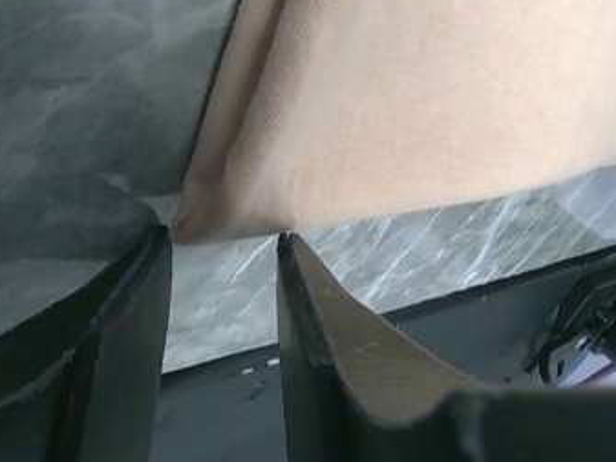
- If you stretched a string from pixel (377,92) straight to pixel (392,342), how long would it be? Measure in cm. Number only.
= 7.4
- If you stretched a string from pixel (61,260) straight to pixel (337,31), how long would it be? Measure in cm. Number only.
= 6.8
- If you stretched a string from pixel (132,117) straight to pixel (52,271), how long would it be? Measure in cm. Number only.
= 3.5
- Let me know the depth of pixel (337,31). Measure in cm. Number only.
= 12.9
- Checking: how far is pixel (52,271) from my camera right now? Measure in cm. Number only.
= 13.4
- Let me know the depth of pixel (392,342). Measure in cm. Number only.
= 9.3
